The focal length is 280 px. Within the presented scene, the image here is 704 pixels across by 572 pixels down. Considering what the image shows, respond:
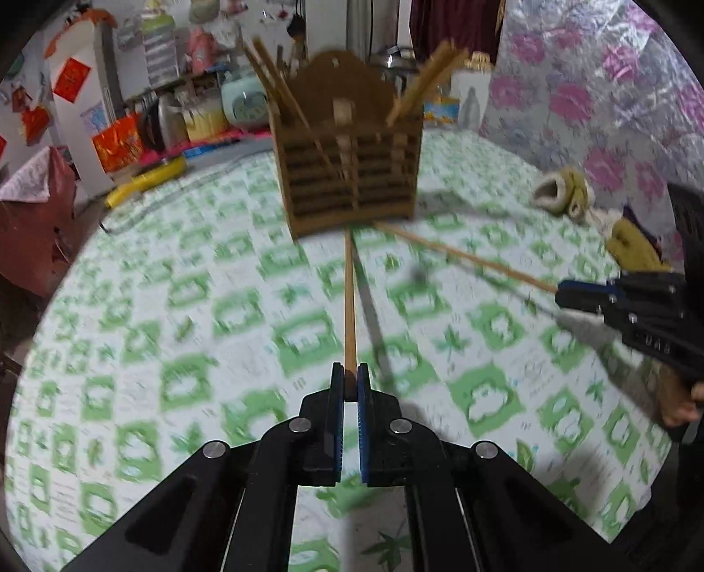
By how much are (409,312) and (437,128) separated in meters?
0.70

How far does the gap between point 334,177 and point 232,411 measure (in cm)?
21.6

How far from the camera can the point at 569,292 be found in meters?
0.16

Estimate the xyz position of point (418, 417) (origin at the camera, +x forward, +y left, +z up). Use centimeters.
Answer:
(14.7, -3.9, -7.7)

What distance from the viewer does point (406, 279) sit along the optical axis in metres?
0.23

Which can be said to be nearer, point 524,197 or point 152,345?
point 152,345

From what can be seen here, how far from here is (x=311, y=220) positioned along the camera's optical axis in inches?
10.67

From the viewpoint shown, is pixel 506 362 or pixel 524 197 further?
pixel 524 197

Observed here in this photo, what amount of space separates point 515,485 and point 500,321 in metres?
0.18

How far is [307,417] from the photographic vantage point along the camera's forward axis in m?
0.08

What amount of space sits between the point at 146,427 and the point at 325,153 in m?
0.26

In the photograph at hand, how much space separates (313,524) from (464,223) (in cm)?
32.1

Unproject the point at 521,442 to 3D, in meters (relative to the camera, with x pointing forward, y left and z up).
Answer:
(0.127, -0.106, -0.095)

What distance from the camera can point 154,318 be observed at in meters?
0.20

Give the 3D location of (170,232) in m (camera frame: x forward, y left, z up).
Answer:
(0.306, 0.240, 0.074)

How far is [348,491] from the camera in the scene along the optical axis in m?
0.12

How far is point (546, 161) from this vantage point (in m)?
0.54

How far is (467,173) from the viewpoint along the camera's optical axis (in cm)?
42.8

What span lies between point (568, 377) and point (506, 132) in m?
0.75

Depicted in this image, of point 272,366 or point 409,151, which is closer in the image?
point 272,366

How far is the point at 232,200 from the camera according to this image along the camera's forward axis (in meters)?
0.36

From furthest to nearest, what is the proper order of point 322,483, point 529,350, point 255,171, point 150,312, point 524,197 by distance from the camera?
point 255,171
point 524,197
point 150,312
point 529,350
point 322,483

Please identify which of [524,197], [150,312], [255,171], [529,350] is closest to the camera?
[529,350]
